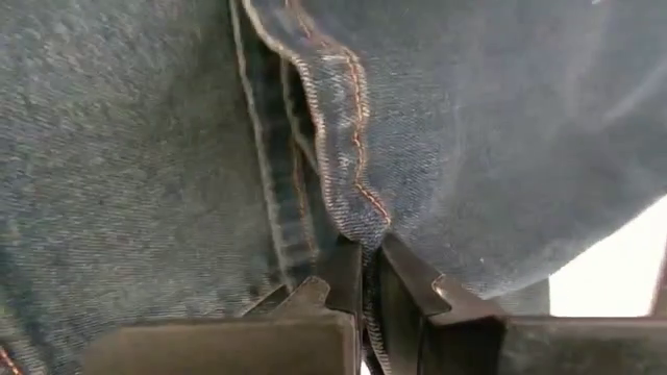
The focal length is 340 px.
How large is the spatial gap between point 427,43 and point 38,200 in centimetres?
13.6

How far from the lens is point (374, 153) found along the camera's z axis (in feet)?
0.364

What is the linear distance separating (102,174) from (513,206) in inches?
6.34

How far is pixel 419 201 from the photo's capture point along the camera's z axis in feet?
0.411

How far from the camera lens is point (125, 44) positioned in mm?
98

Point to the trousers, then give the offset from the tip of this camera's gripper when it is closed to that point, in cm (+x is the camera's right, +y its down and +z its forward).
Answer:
[156,156], offset (-6.7, -3.0, -0.3)

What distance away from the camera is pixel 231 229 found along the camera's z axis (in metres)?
0.116

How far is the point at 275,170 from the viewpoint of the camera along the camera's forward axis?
11.4 centimetres

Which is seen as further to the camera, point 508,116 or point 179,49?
point 508,116

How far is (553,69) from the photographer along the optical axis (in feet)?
0.517

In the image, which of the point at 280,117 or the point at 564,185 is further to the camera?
the point at 564,185

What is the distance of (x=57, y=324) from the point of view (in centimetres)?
10.0

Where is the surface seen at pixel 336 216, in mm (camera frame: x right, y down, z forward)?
(0, 7, 96)

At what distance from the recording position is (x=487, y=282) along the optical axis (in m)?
0.145

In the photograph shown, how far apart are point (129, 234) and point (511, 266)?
0.495ft

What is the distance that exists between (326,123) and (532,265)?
4.81 inches

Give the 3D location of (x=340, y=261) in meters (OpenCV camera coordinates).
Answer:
(0.001, 0.017, 0.082)
